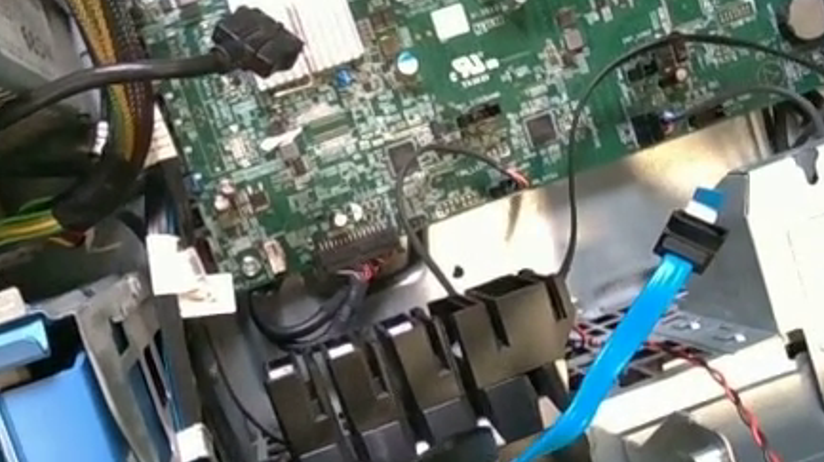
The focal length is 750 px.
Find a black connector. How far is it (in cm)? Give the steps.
Pixel: (255, 42)
Endpoints: (220, 23), (291, 68)
Span in the image = sqrt((291 - 220)^2 + (68 - 23)^2) = 84 px
Actual span ≈ 2.5 cm
Depth = focal length * actual span / span in the image = 750 * 2.5 / 84 = 22.3 cm
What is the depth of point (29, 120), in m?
0.251
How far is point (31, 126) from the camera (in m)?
0.259
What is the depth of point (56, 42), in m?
0.261
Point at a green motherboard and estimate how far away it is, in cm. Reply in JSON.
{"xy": [467, 61], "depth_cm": 30.5}
